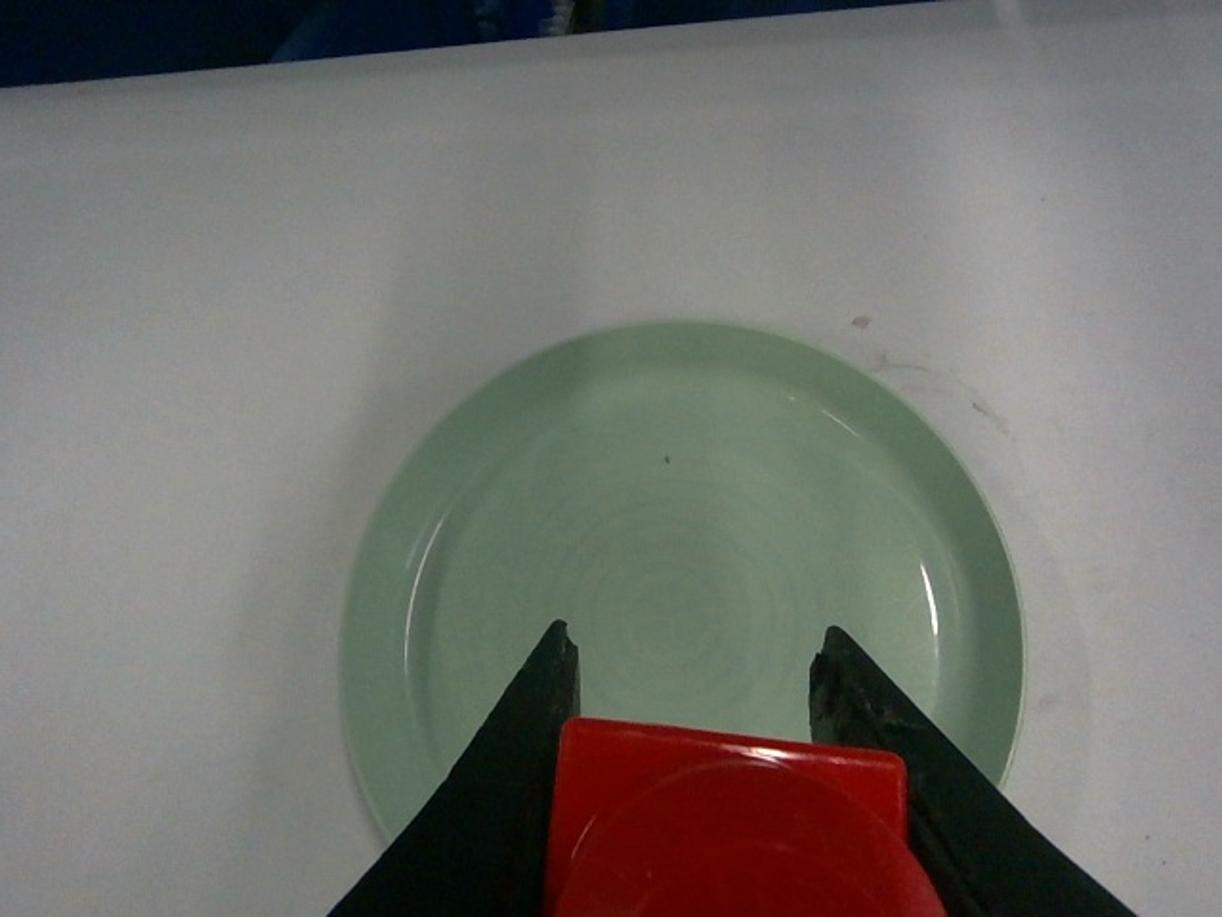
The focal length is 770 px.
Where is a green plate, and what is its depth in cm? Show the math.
Location: (688, 497)
Edges: (348, 593), (998, 538)
Span in pixels = √((998 - 348)² + (593 - 538)²) = 652 px
True span ≈ 19.6 cm
Depth = focal length · true span / span in pixels = 770 · 19.6 / 652 = 23.1 cm
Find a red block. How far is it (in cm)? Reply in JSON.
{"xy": [726, 824], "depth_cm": 6.3}
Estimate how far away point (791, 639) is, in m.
0.22
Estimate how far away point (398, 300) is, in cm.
29.8
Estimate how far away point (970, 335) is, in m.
0.26
